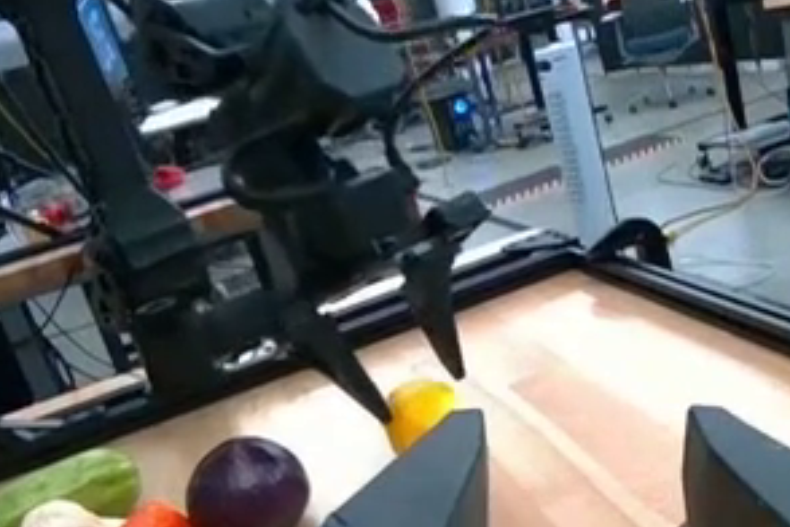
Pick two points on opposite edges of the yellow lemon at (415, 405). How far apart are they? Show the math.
True span: about 4.3 cm
Opposite edges: (387, 431), (442, 383)
Apparent span = sqrt((442 - 387)^2 + (431 - 383)^2) = 73 px
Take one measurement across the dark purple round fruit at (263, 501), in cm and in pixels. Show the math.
True span: about 6.5 cm
Opposite edges: (196, 468), (300, 519)
Apparent span = sqrt((300 - 196)^2 + (519 - 468)^2) = 116 px
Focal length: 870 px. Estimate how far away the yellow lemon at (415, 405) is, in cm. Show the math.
Distance from the camera = focal length * true span / apparent span = 870 * 4.3 / 73 = 51.2 cm
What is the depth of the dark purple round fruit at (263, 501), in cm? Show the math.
Distance from the camera = focal length * true span / apparent span = 870 * 6.5 / 116 = 48.8 cm
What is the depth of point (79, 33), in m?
0.648
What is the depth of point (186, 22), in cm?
49.5
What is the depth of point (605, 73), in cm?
568.2
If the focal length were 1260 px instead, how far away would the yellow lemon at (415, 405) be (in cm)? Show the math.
Distance from the camera = focal length * true span / apparent span = 1260 * 4.3 / 73 = 74.2 cm
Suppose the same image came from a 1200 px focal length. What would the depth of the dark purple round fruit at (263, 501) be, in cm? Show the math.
Distance from the camera = focal length * true span / apparent span = 1200 * 6.5 / 116 = 67.2 cm
